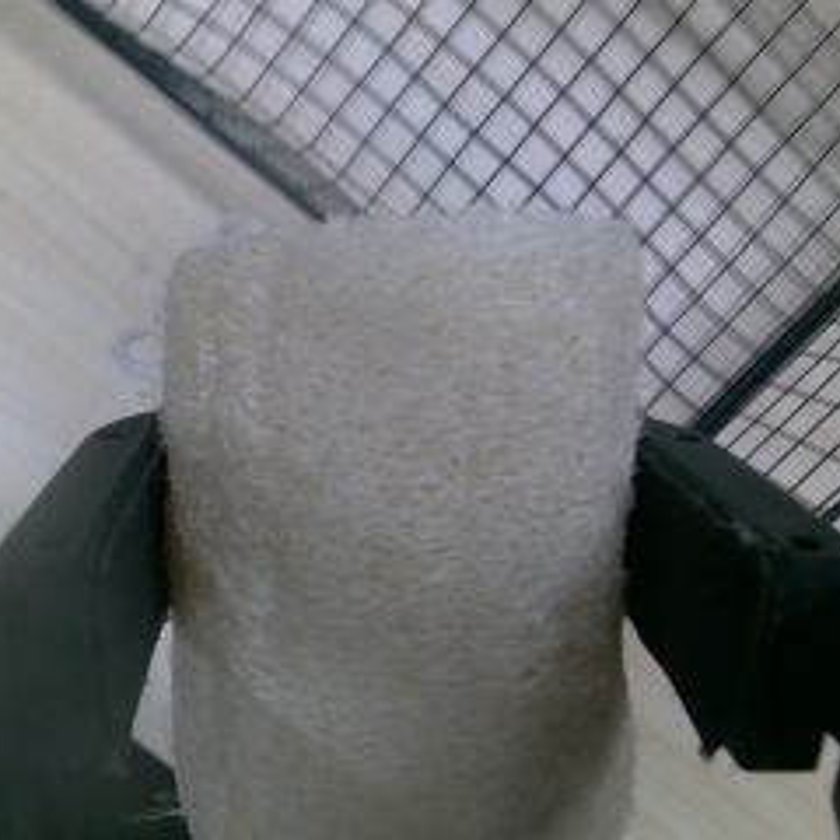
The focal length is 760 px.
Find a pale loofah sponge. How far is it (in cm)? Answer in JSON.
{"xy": [400, 418], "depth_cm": 7.6}
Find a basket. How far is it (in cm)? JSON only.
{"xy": [820, 141], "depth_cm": 23.3}
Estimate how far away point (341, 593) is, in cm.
8.0
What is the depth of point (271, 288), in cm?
7.7
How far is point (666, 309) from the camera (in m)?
0.25
